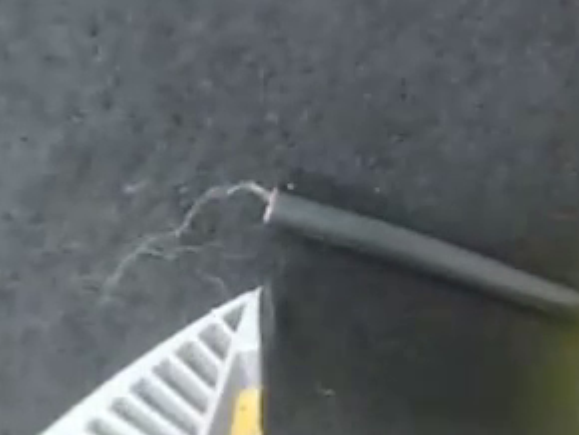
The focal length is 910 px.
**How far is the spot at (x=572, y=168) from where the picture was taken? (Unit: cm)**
11.5

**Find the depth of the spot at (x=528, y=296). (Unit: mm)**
121

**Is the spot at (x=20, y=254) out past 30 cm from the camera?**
no

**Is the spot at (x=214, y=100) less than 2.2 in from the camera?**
no

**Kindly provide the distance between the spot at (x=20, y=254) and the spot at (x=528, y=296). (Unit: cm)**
6.7

